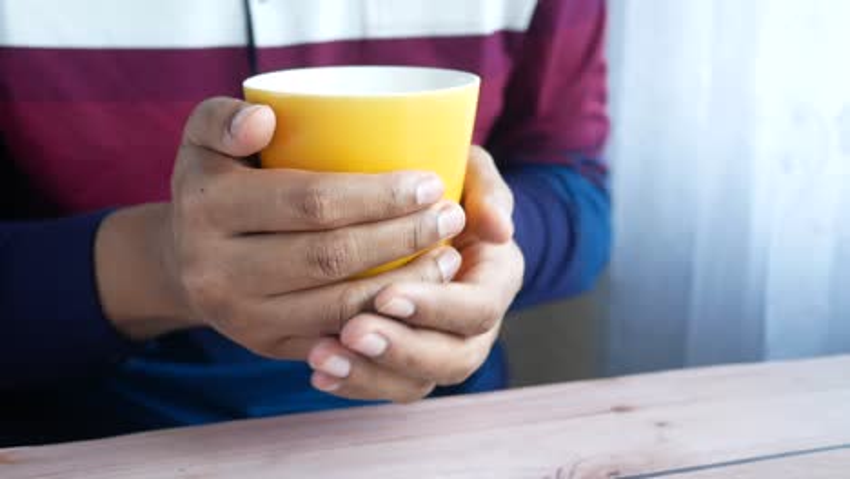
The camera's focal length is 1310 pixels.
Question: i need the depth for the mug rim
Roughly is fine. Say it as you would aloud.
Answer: twenty-one inches

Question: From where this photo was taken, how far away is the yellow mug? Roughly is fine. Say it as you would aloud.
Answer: eighteen inches

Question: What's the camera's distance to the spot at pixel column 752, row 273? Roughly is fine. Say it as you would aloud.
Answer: twenty-nine inches

